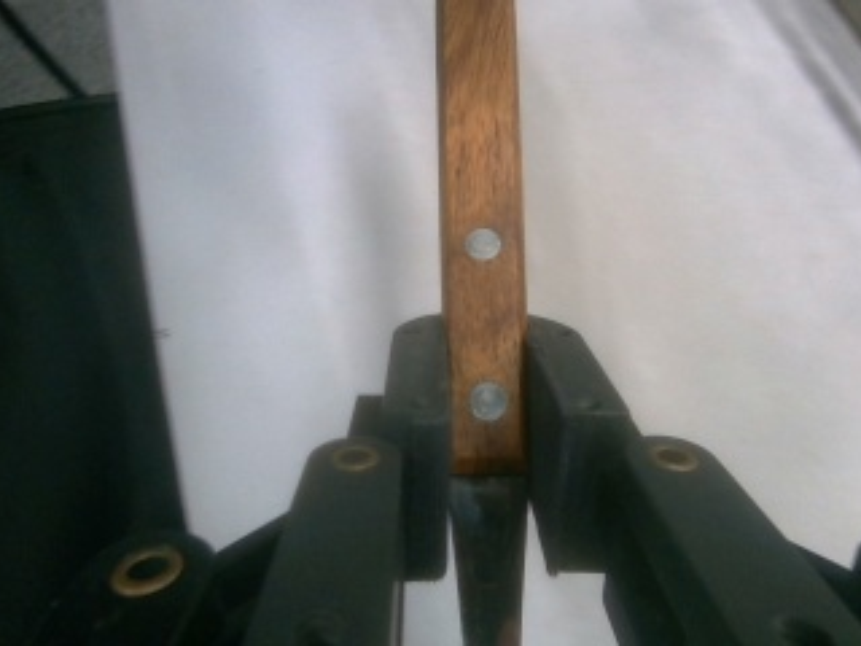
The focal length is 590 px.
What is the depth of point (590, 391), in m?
0.08
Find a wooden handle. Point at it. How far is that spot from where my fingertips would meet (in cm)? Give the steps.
Where the fingertips would meet: at (475, 357), depth ≈ 11.2 cm
Wooden handle: at (480, 138), depth ≈ 8.9 cm
Ahead = object depth − fingertip depth = 8.9 − 11.2 = -2.3 cm
Right of the fingertips ≈ -0.1 cm
Down from the fingertips ≈ -3.5 cm
Straight-line distance = √(ahead² + right² + down²) = √((-2.3)² + (-0.1)² + (-3.5)²) = 4.2 cm
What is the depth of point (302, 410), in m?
0.15
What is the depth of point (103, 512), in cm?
17.5
